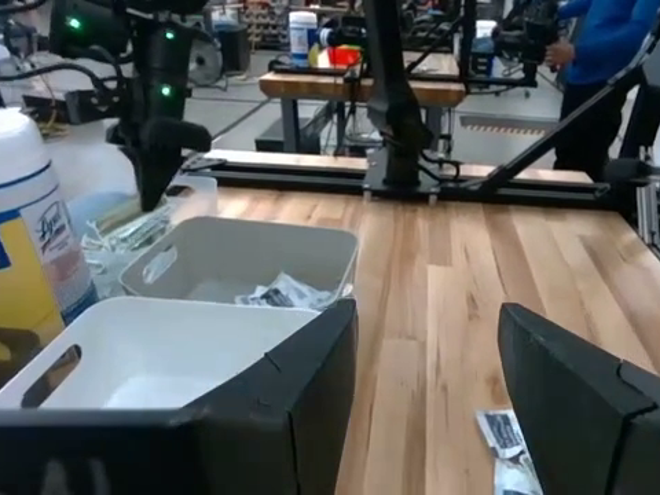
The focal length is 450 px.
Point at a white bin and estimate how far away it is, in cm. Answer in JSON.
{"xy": [219, 256], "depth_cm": 50.1}
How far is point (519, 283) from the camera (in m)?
0.540
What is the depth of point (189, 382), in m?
0.377
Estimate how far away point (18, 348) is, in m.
0.333
